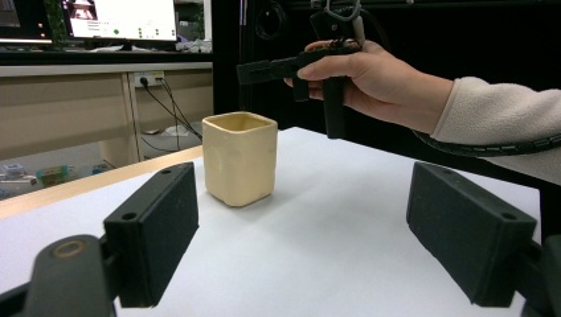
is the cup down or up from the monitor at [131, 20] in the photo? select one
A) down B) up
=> A
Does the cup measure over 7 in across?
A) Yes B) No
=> B
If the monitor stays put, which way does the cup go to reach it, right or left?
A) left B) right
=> A
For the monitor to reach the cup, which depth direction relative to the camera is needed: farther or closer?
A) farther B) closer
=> B
